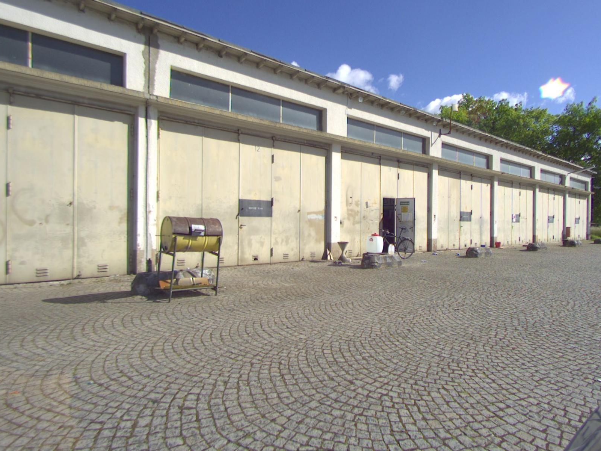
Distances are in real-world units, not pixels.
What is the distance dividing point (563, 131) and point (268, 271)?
34852mm

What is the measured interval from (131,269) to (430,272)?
24.0 ft

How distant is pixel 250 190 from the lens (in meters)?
10.5

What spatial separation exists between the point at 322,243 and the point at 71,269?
22.8 ft

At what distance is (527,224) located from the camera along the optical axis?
2267 centimetres

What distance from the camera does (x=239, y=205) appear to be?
10.3 metres

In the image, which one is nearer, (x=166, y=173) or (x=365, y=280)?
(x=365, y=280)

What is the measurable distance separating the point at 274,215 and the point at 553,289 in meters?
7.14

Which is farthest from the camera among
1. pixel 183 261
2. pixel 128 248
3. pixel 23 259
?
pixel 183 261

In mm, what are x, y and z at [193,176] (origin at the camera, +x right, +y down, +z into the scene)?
(-2699, -1190, 9480)

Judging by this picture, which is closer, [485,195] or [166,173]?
[166,173]

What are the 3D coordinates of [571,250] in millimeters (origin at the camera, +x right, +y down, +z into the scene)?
(13334, 1164, 17998)

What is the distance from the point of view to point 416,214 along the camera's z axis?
1408 centimetres

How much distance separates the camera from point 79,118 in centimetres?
793

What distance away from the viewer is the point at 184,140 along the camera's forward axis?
932 cm

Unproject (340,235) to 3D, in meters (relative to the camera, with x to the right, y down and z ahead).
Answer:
(1.39, 0.31, 12.73)

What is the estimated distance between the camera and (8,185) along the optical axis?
7263 millimetres

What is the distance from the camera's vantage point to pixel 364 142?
1271cm

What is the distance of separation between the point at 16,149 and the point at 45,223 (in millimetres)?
1436

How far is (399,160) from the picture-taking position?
14.6m

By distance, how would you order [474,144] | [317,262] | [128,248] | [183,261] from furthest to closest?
[474,144] → [317,262] → [183,261] → [128,248]

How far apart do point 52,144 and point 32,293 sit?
289cm

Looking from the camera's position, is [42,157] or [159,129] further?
[159,129]
